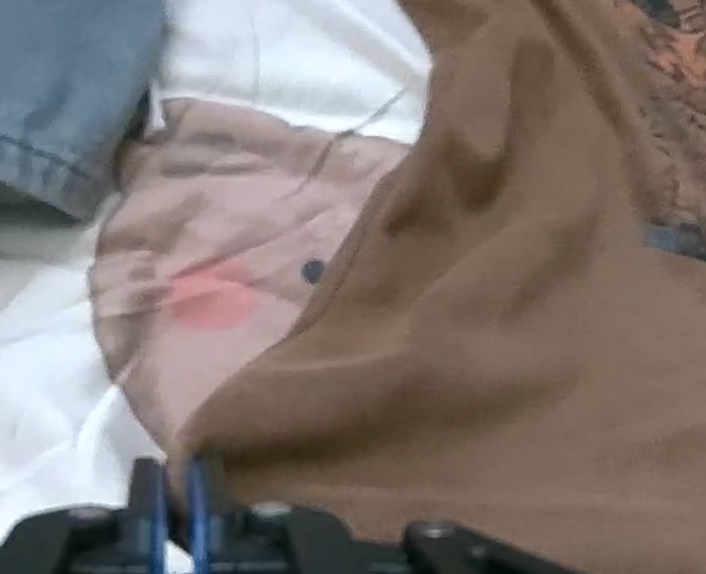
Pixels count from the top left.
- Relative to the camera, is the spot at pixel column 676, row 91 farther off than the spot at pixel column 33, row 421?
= yes
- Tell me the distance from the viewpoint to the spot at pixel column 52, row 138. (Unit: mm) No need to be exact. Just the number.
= 246
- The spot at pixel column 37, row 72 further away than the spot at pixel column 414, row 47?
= no
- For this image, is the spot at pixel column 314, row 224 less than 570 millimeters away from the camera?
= yes
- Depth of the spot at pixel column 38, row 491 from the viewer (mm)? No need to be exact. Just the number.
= 226
